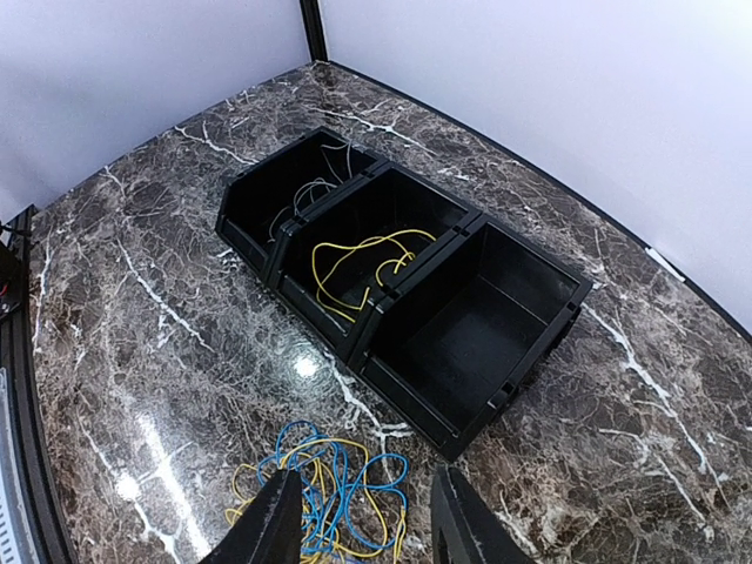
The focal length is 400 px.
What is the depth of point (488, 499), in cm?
28.1
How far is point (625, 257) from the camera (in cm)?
40.4
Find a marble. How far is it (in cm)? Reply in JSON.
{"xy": [168, 358], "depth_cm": 39.0}
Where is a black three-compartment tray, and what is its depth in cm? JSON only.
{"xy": [444, 335], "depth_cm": 37.1}
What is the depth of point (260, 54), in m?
0.759
